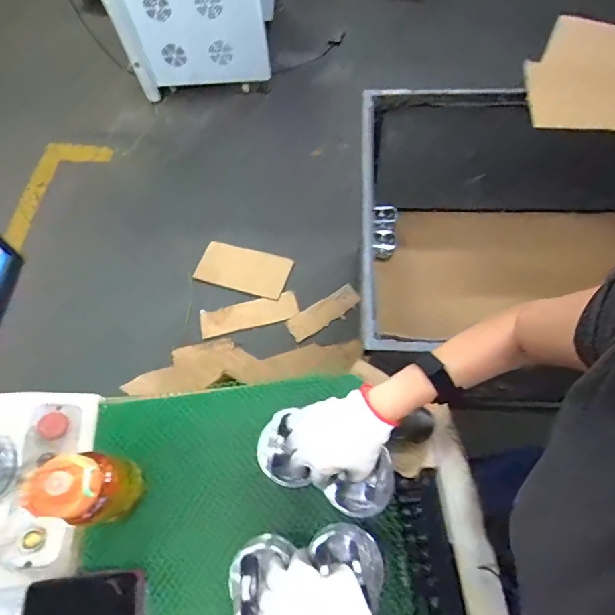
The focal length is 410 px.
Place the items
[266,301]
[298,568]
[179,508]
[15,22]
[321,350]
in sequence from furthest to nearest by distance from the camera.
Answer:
[15,22] > [266,301] > [321,350] > [179,508] > [298,568]

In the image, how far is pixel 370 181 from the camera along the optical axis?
3.329ft

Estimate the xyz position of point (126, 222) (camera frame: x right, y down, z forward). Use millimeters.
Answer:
(-973, -459, 2215)

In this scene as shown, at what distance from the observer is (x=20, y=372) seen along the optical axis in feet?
6.35

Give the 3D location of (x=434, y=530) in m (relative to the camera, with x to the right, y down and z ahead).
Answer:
(0.201, 0.353, 0.654)

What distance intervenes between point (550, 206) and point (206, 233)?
174.6 cm

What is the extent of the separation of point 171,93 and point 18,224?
102.8cm

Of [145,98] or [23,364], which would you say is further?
[145,98]

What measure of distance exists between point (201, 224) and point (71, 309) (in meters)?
0.82

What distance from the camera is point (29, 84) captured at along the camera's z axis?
208.2cm

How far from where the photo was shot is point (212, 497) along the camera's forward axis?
2.049 ft

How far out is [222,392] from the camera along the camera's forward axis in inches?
26.54

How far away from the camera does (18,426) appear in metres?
0.62

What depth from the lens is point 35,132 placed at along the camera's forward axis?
2.21 metres

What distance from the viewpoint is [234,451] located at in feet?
2.13

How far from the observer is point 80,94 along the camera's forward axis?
2.15 meters

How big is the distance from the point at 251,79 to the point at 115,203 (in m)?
0.98

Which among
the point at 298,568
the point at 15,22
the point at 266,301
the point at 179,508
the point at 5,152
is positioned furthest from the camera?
the point at 5,152

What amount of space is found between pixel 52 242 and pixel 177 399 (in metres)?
1.78

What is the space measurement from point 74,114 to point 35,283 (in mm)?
940

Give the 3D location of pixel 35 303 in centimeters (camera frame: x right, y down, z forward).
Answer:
(-132.9, -1.8, 201.3)

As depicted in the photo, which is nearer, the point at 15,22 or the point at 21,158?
the point at 15,22

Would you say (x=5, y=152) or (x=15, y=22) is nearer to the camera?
(x=15, y=22)
